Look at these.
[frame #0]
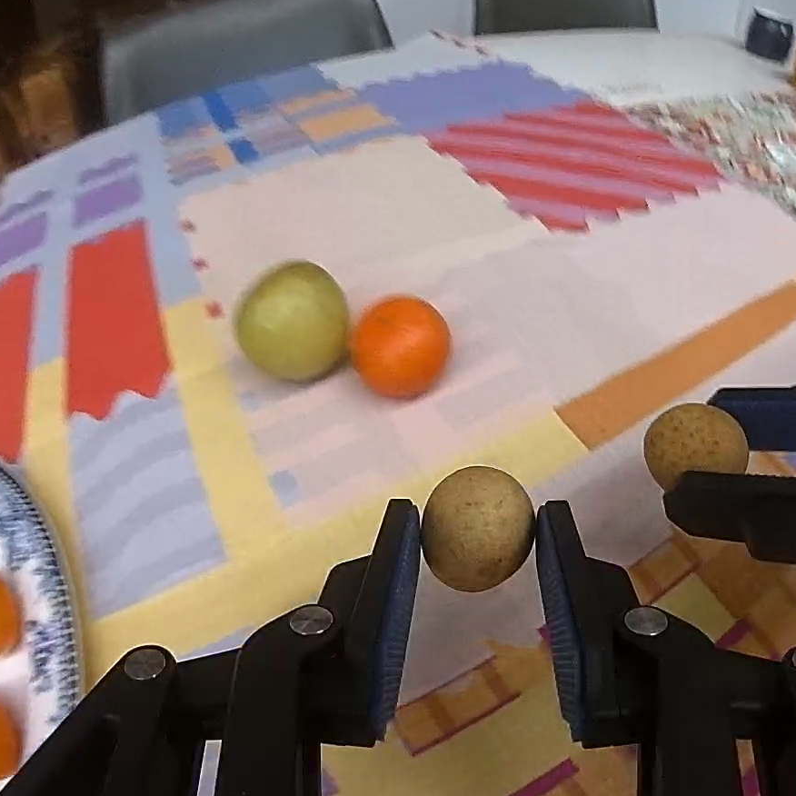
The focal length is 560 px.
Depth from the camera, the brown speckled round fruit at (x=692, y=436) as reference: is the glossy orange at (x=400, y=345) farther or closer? farther
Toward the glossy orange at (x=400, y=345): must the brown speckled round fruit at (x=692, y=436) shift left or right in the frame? left
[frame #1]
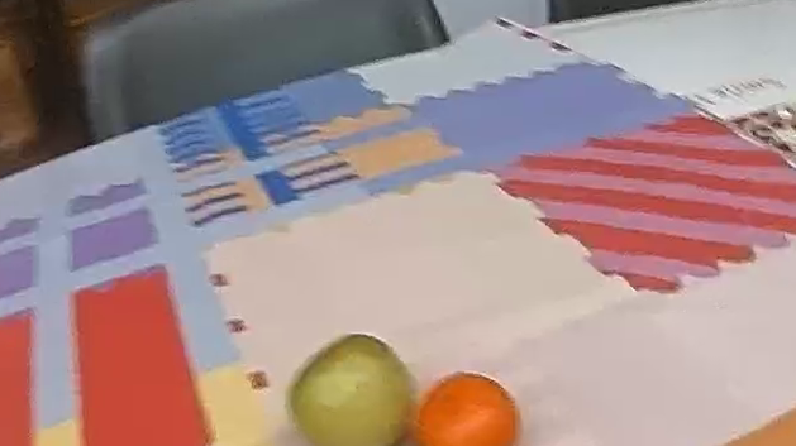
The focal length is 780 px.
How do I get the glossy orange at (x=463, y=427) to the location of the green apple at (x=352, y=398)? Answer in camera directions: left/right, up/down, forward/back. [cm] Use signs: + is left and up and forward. 4.1, 1.0, 0.9
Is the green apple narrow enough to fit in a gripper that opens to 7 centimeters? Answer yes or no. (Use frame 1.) yes
